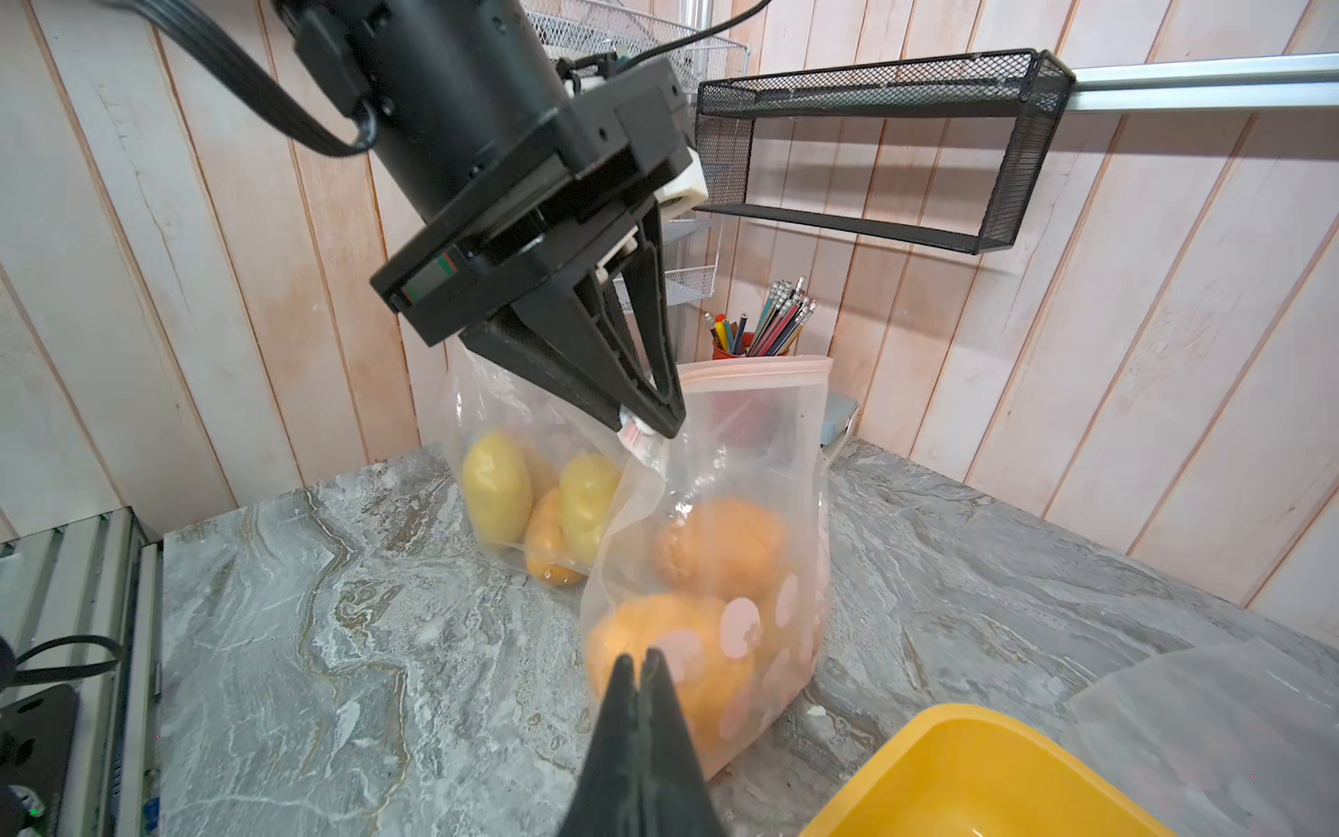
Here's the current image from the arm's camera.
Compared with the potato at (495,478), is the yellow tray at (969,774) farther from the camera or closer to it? closer
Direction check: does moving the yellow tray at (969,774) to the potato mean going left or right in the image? left
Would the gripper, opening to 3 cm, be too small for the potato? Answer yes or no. yes
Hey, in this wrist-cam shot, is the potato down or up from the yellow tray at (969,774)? up
